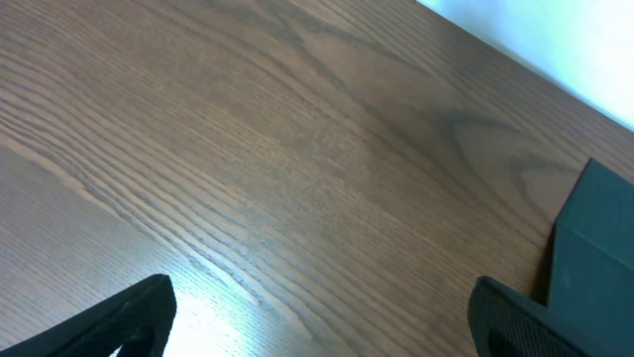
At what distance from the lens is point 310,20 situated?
0.335 metres

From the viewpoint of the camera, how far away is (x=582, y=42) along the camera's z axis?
1.020 ft

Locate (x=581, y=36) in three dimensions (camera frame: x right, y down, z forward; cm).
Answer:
(25.3, -13.8, 30.7)

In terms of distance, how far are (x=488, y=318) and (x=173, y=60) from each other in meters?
0.348

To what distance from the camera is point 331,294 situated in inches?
12.22

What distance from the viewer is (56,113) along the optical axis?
31.6cm

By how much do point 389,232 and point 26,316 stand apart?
1.160 feet

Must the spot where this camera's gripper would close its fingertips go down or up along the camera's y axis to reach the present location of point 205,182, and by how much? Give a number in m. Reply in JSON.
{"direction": "up", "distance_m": 0.030}

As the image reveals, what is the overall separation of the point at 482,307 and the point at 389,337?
0.251 m

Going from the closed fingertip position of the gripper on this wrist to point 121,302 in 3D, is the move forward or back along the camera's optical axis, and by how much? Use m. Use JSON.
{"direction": "back", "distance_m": 0.022}

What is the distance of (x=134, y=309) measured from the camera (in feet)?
0.249

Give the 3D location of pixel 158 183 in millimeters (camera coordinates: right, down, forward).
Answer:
(-158, 5, 314)

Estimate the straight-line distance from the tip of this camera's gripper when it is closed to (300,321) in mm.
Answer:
236

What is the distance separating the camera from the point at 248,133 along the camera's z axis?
322 millimetres

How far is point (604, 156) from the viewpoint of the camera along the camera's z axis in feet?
1.093

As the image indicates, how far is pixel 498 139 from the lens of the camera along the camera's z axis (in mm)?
331

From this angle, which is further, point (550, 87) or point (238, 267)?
point (550, 87)

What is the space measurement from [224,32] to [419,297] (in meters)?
0.332

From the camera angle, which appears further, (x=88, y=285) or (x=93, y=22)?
(x=93, y=22)

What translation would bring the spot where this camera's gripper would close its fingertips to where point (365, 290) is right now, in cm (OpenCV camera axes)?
(4.5, 7.4, 21.7)

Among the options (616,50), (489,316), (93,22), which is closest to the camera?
(489,316)

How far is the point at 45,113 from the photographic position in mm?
316

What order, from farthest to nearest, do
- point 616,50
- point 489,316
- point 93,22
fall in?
point 93,22, point 616,50, point 489,316

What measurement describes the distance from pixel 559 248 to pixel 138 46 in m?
0.466

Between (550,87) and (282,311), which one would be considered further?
(550,87)

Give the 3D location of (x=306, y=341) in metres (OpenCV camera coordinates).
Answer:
(-0.013, 0.155, 0.306)

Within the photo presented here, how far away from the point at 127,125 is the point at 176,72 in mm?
72
